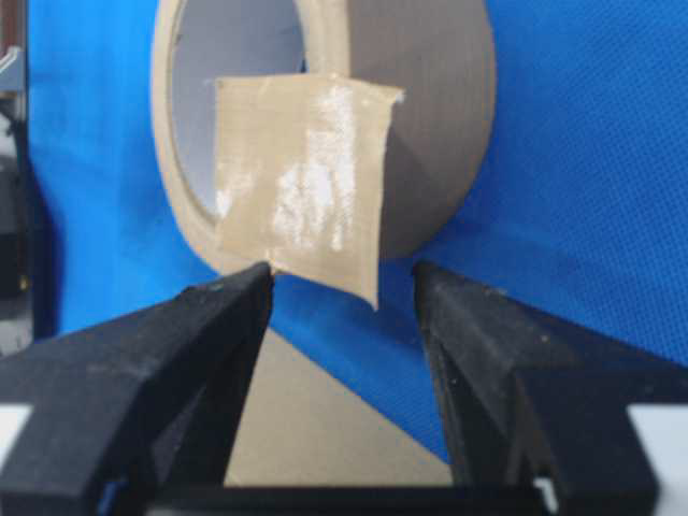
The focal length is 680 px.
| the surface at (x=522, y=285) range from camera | 15 centimetres. |
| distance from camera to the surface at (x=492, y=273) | 16 centimetres. |
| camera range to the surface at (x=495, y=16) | 15 centimetres. |
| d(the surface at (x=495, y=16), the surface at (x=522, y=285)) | 6 centimetres. |
